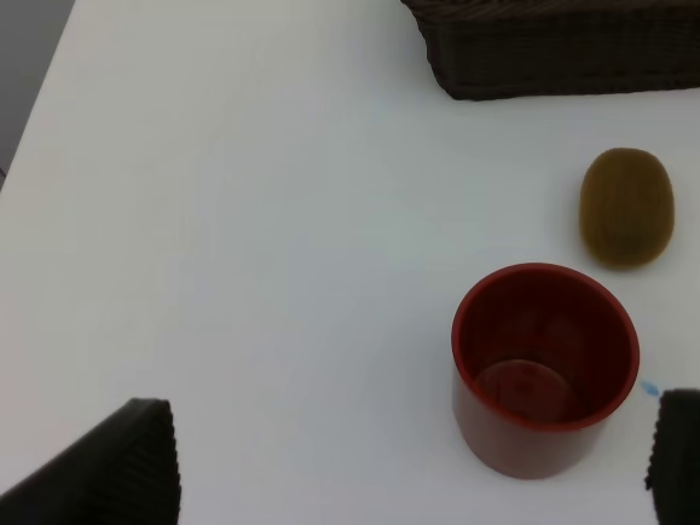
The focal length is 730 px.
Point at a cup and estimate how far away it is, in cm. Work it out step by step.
Pixel: (545, 367)
Edge pixels: (545, 264), (545, 476)
Span in pixels = 476 - 264 = 212 px
Real span ≈ 10.7 cm
Depth = focal length · real span / span in pixels = 730 · 10.7 / 212 = 36.8 cm
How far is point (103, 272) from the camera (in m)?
0.465
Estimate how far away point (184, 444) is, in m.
0.401
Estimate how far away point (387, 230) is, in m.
0.481
